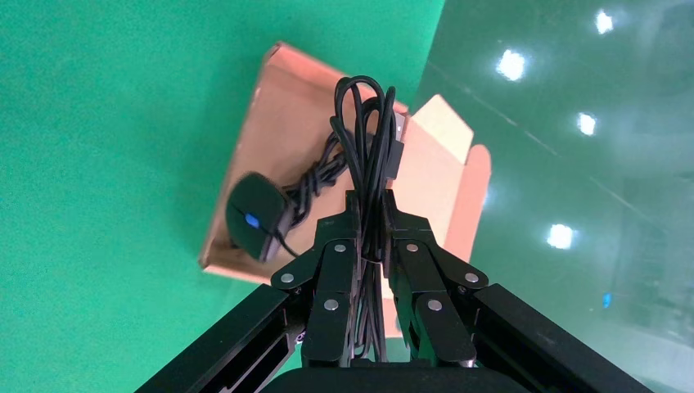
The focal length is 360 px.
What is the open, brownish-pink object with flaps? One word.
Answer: Box
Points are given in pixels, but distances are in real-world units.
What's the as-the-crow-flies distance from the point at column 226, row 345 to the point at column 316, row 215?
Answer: 35.9 cm
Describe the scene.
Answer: A black robot gripper holds a bundled black cable above an open cardboard box. Inside the box is a dark mouse-like device with its own bundled cord. The box sits on a green surface, next to a glossy darker green floor reflecting bright lights.
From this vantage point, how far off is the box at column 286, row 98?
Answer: 41.2 cm
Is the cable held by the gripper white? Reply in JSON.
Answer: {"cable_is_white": false, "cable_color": "black"}
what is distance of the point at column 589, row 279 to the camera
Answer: 77.9 cm
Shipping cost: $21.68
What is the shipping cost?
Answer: $21.68
